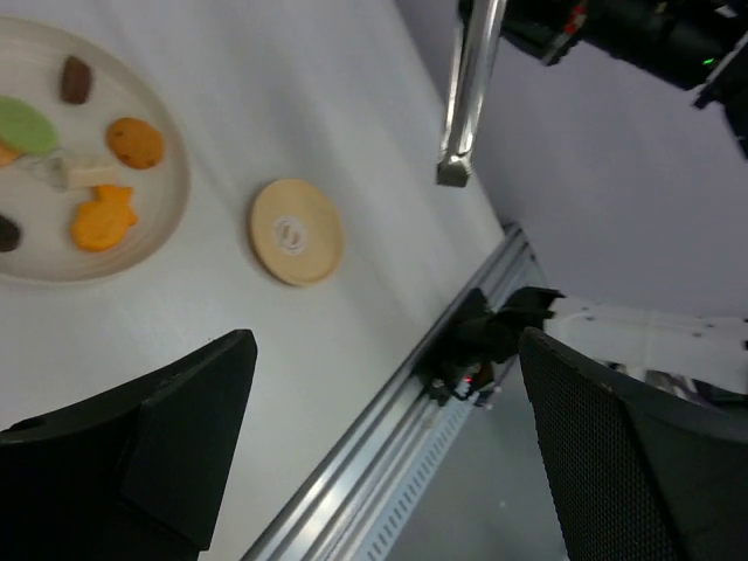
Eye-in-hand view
Along the approach vector, what's the offset from the TCP to the plate at (x=297, y=234)?
Answer:
~10.4 inches
Please report the left/right offset of the plate at (x=297, y=234) from the gripper.
Answer:
Left by 3.6 inches
If the hand keeps moving straight where it points, how far until the fingertips are level with the food at (x=136, y=143)?
Answer:
~9.8 inches
Align with the food at (x=136, y=143): left or right?
Answer:
Left
